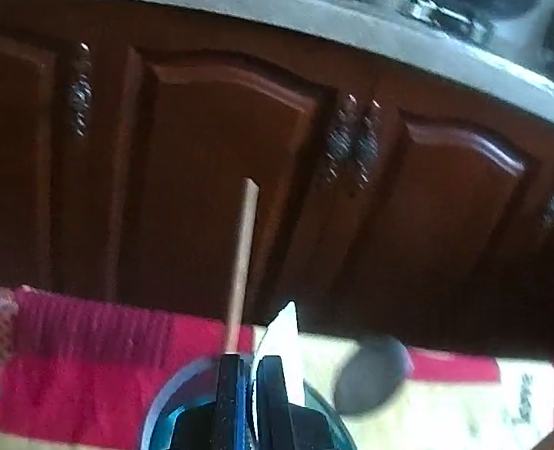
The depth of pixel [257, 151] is 72.1 centimeters.
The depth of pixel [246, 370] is 11.4 centimeters.
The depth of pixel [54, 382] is 33.5 centimeters.
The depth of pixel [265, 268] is 84.5 centimeters.
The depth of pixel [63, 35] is 59.6 centimeters.
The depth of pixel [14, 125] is 66.5 centimeters.
